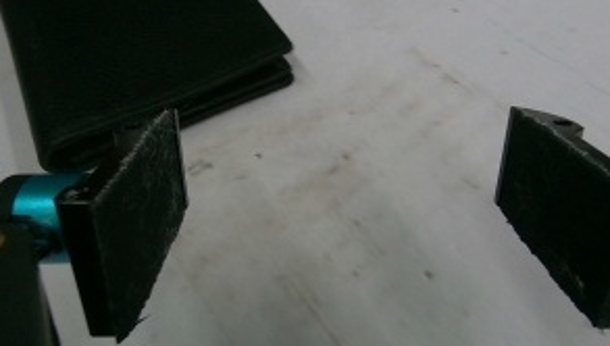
Is point (121, 236) less than 20 centimetres away from where the picture was taken? Answer yes or no. Yes.
Is point (446, 57) less than 10 centimetres away from where the picture was taken? Answer yes or no. No.
Is point (173, 344) less than 30 centimetres away from where the picture was taken? Answer yes or no. Yes.
Is point (61, 182) less than 17 centimetres away from where the picture was taken? Answer yes or no. Yes.
Is point (411, 84) less than 30 centimetres away from where the picture was taken? Answer yes or no. Yes.
Is point (86, 96) less than 30 centimetres away from where the picture was taken? Answer yes or no. Yes.
